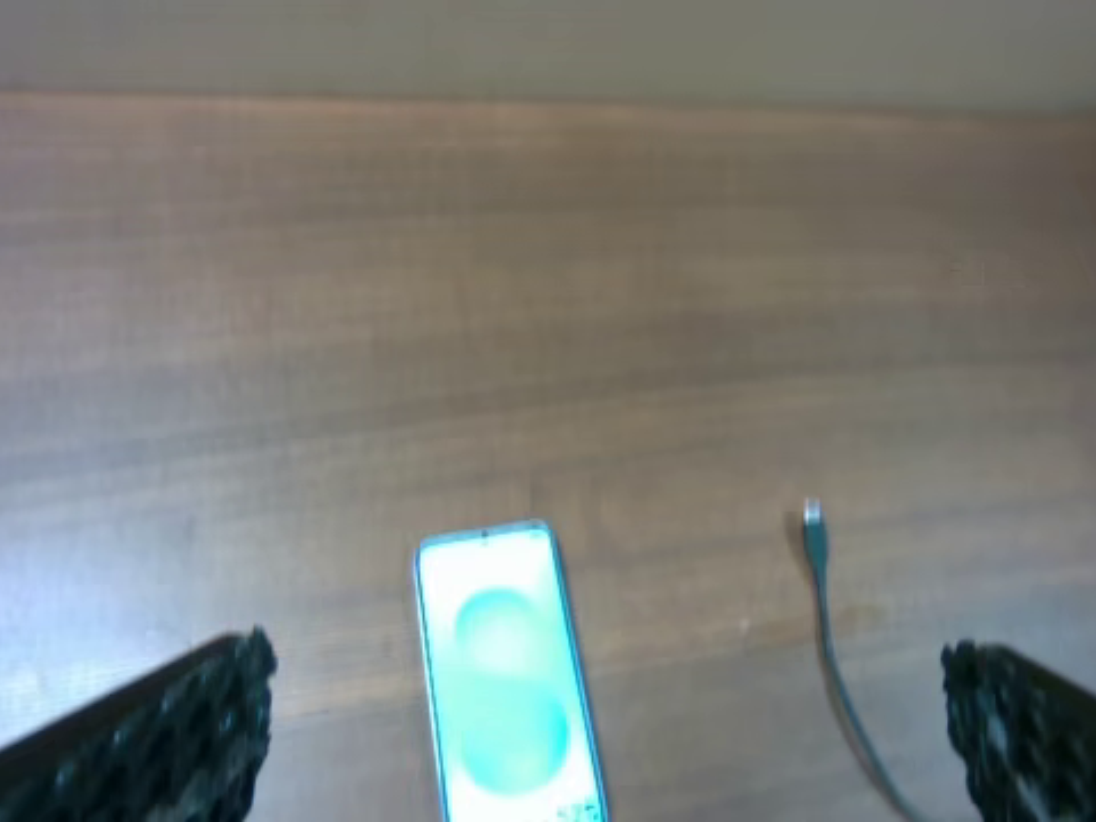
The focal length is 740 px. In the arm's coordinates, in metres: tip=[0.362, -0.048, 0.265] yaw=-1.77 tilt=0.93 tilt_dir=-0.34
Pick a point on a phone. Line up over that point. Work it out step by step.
Phone: at (517, 761)
Going straight down, the gripper lands at: (508, 745)
Gap right in the picture ≈ 0.003 m
Gap up in the picture ≈ -0.006 m
Picture right, in the arm's axes = (cos(yaw), sin(yaw)) = (cos(-1.77), sin(-1.77)) = (-0.198, -0.980)
Picture up, in the arm's axes = (-sin(yaw), cos(yaw)) = (0.980, -0.198)
Move = gap right * picture right + gap up * picture up = 0.003 * (-0.198, -0.980) + (-0.006) * (0.980, -0.198) = (-0.006, -0.002) m
Goal = tip + move = (0.362, -0.048) + (-0.006, -0.002) = (0.356, -0.050) m
Length of the move = sqrt((-0.006)^2 + (-0.002)^2) = 0.006 m
Lined up already (within 0.02 m)? 0.006 < 0.02, so yes
